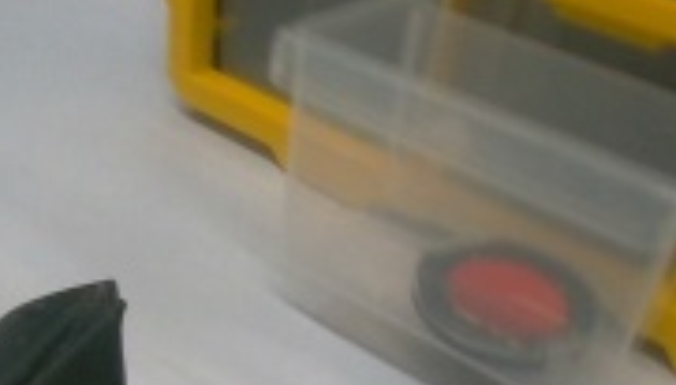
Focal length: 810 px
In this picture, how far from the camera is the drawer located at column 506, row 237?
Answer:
approximately 21.7cm
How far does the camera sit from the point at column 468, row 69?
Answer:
approximately 28.5cm
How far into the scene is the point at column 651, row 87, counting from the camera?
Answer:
approximately 25.0cm
